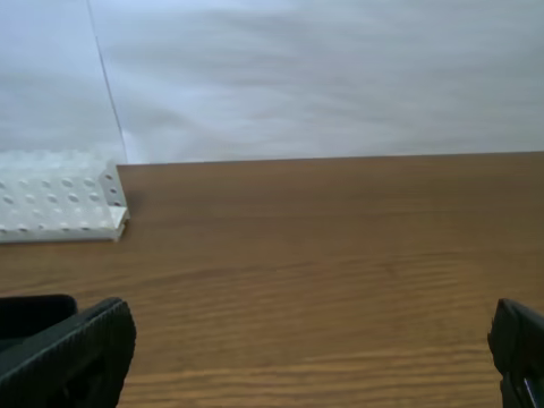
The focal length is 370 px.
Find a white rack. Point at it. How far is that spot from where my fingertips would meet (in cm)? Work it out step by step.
Where the fingertips would meet: at (314, 317), depth ≈ 9.8 cm
White rack: at (36, 196), depth ≈ 40.1 cm
Forward = object depth − fingertip depth = 40.1 − 9.8 = 30.3 cm
Right of the fingertips ≈ -30.3 cm
Down from the fingertips ≈ -4.1 cm
Straight-line distance = √(forward² + right² + down²) = √(30.3² + (-30.3)² + (-4.1)²) = 43.0 cm
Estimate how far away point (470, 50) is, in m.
0.566
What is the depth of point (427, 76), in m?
0.581
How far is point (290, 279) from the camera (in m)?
0.393
